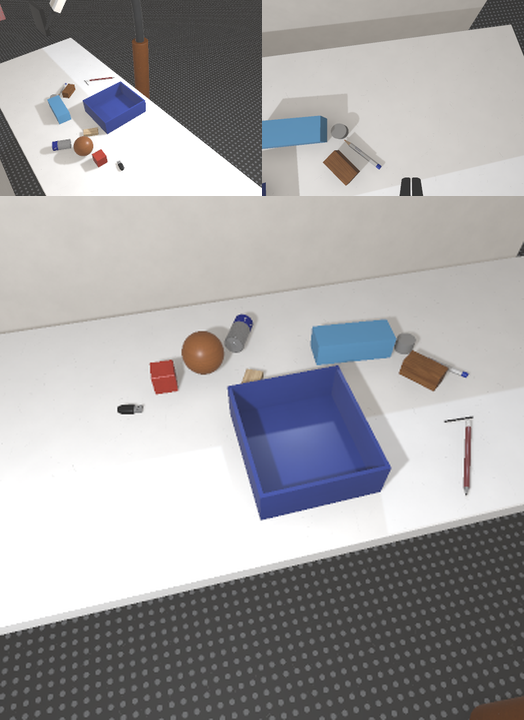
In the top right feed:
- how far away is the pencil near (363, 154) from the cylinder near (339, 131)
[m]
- approximately 0.068 m
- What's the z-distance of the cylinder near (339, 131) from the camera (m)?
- approximately 0.383 m
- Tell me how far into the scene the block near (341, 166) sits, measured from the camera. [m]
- approximately 0.356 m
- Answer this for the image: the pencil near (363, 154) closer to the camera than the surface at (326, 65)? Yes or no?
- yes
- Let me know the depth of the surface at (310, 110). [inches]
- approximately 16.4 in
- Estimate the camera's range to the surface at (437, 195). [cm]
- approximately 36.7 cm
